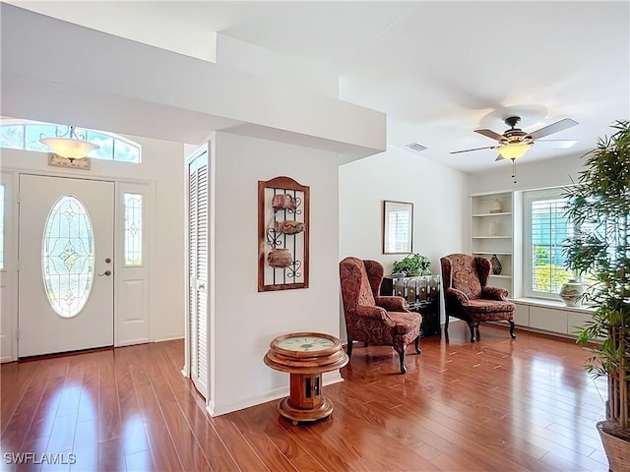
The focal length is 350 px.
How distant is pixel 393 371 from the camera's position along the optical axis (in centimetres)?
365

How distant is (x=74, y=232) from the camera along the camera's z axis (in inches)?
166

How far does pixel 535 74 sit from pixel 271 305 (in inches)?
121

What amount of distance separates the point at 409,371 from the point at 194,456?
2269mm

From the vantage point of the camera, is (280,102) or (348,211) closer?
(280,102)

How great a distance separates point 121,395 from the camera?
3006 millimetres

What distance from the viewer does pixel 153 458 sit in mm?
2137

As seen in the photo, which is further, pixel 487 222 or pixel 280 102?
pixel 487 222

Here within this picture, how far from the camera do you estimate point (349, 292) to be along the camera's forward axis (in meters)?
4.01

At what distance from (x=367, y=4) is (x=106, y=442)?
3.53m

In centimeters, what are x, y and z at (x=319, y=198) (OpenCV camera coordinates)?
(4, -35, 329)

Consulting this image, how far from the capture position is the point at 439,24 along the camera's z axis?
2.70m

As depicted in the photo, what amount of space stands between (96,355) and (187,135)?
294 cm

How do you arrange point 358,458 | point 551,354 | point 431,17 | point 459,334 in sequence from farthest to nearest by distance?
point 459,334 → point 551,354 → point 431,17 → point 358,458

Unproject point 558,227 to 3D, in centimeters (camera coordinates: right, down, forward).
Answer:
(367, -13, 530)

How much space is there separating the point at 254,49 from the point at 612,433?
3.67m

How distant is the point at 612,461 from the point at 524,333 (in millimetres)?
3483

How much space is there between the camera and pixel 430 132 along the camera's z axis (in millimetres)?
4633

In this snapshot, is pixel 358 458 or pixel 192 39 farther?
pixel 192 39

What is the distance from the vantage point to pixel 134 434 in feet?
7.88

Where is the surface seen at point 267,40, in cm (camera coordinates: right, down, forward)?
(-40, -164, 295)

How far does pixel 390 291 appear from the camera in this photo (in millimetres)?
4711

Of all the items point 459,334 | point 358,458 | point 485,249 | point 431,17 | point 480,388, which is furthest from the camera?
point 485,249
